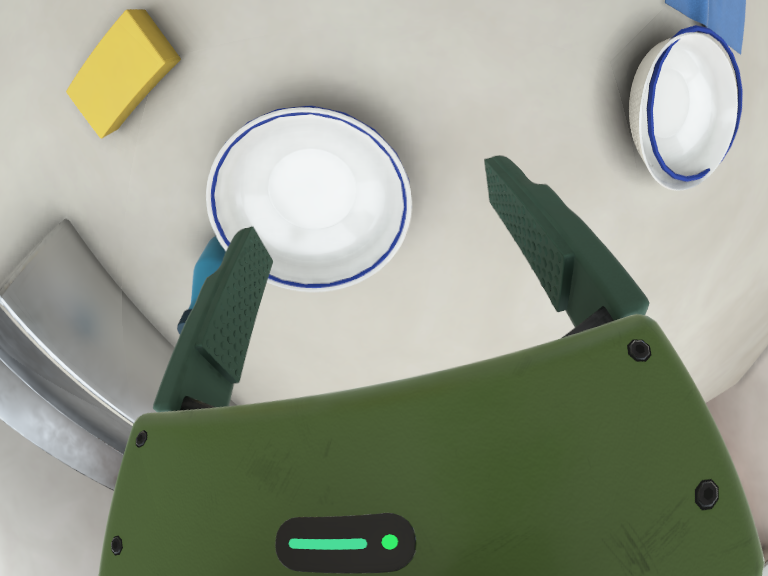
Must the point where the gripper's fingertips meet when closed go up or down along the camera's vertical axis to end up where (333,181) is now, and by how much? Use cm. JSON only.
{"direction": "up", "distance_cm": 8.0}

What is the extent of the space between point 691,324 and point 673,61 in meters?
0.69

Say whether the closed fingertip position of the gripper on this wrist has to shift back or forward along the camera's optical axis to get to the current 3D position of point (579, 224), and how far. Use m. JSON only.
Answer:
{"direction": "back", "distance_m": 0.060}

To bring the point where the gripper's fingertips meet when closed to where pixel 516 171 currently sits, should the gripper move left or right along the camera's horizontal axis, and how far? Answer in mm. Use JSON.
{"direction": "right", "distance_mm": 55}

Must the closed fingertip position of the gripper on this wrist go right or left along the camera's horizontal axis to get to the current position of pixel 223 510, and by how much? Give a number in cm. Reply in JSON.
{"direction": "left", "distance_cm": 1.9}

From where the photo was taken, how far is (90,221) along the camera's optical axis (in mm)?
339

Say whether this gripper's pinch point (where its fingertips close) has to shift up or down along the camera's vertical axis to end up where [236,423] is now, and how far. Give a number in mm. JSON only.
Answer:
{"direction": "down", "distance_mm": 57}

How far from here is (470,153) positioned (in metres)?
0.33

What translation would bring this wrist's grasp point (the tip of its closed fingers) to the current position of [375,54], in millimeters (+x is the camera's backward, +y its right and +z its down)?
(-118, -2, -186)

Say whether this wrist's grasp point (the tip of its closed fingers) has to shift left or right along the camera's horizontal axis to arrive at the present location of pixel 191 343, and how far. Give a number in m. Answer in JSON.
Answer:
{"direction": "left", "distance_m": 0.054}

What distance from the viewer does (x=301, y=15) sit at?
228 millimetres

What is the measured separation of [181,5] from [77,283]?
15.27 inches

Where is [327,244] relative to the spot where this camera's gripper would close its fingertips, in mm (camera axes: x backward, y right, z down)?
(-243, -60, -18)

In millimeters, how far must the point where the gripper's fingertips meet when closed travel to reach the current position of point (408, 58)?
223

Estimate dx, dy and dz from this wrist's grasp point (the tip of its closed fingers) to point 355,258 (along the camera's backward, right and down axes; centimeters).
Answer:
(-23.7, -2.6, 0.0)

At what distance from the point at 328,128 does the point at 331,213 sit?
0.10 metres

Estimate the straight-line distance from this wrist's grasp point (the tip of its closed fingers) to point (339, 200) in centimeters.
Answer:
22.8

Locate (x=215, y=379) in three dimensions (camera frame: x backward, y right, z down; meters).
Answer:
(-0.097, -0.055, 0.030)

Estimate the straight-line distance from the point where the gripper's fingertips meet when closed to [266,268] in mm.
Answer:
54

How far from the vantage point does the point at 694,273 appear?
0.48 metres
